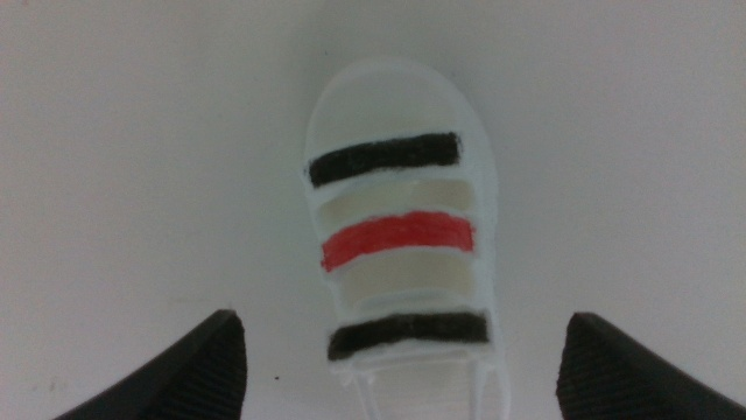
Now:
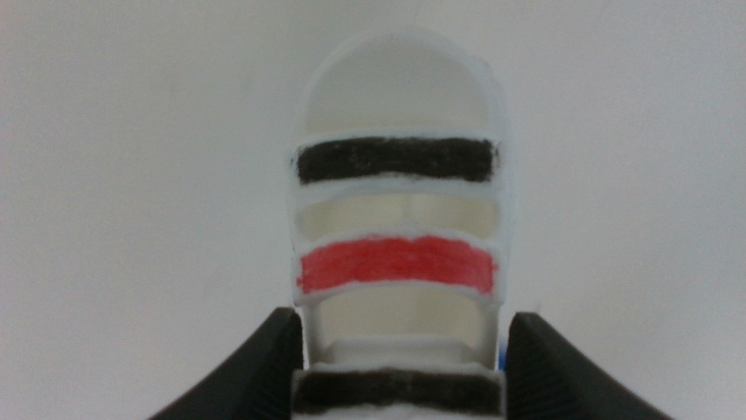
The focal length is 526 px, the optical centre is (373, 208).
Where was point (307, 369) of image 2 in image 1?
moved
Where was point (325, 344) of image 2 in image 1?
moved
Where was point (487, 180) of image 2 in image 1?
moved
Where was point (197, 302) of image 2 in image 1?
out of view
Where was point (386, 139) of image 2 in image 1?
moved
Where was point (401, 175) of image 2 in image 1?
moved
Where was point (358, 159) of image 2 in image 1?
moved
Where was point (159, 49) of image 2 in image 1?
out of view
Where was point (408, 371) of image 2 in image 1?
moved
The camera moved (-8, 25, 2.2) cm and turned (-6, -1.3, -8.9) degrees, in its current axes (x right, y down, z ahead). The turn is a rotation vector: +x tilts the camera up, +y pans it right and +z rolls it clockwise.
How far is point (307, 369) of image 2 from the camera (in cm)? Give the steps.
Same point in image 1: it moved, so can't triangulate
Estimated depth ≈ 10.9 cm
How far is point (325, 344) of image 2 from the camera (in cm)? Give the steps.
Same point in image 1: it moved, so can't triangulate
Estimated depth ≈ 11.1 cm
